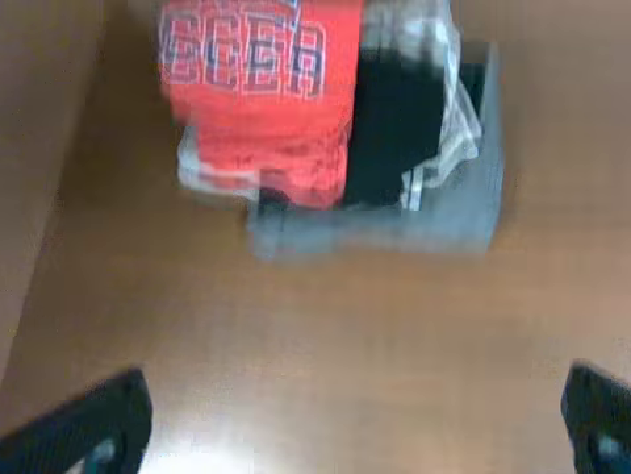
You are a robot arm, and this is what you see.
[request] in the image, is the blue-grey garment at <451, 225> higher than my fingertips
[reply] Yes.
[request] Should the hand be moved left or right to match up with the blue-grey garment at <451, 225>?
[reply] Going by the photo, right.
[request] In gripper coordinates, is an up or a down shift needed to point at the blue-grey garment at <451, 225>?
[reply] You'd move down.
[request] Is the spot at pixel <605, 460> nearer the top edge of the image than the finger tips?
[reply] No.
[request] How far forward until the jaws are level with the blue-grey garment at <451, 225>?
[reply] It's 33.4 cm.
